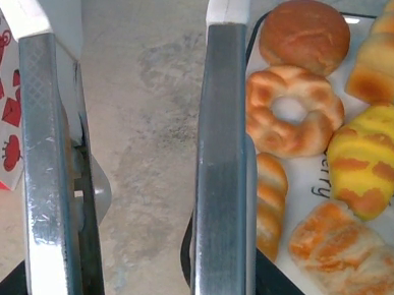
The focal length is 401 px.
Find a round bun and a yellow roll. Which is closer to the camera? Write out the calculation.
Round bun: pixel (303, 34), depth ≈ 41.2 cm
Yellow roll: pixel (368, 158), depth ≈ 33.3 cm
Depths: 33.3 < 41.2
Closer: yellow roll
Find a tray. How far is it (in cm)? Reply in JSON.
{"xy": [313, 179], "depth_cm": 36.9}
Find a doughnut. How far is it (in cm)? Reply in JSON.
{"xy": [293, 112], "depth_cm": 40.8}
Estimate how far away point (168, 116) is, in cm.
44.2
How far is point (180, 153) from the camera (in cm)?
41.4
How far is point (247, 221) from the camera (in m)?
0.06
